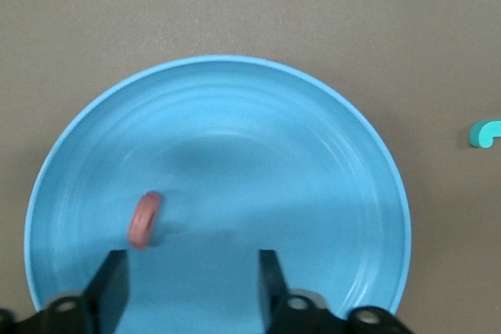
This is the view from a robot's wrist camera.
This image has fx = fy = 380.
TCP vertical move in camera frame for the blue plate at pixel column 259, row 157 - Up.
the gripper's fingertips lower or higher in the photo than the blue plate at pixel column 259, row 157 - Lower.
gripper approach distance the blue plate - 5 cm.
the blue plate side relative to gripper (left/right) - Right.
